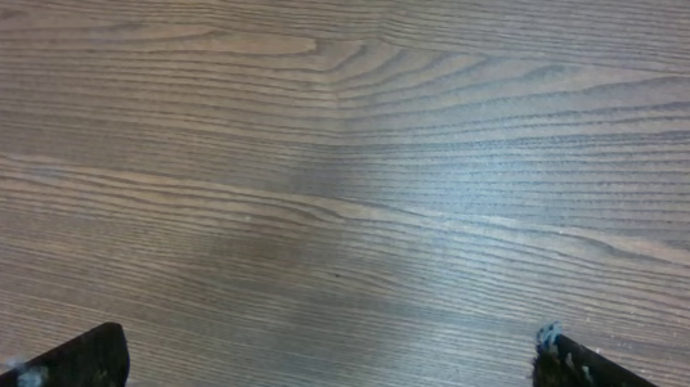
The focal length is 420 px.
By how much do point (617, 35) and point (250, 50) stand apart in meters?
0.277

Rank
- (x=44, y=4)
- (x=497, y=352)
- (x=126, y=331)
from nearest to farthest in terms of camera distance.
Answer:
(x=497, y=352) < (x=126, y=331) < (x=44, y=4)

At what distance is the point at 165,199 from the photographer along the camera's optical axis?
33.0cm

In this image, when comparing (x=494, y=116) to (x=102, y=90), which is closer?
(x=494, y=116)

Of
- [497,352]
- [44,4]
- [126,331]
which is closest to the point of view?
[497,352]

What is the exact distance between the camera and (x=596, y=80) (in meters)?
0.311

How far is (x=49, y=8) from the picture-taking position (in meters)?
0.350

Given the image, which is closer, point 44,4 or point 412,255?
point 412,255

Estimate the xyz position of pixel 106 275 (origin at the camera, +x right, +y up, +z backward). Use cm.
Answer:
(-19.2, -6.6, -33.0)

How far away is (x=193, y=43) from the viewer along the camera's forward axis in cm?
33.8

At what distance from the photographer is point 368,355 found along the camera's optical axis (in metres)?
0.310

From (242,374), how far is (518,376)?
0.205m

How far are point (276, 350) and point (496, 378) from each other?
0.164m

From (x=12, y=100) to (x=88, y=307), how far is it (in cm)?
18.7

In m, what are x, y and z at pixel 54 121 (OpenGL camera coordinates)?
(-0.242, 0.060, -0.342)

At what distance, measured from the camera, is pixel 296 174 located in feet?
1.062

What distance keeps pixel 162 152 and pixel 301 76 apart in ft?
0.416

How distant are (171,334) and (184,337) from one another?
0.035 ft

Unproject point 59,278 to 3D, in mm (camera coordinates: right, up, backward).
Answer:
(-233, -69, -333)

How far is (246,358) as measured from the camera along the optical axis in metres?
0.317

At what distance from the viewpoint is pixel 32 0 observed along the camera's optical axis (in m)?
0.352

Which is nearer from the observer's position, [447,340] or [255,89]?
[447,340]

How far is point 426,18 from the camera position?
0.324 meters
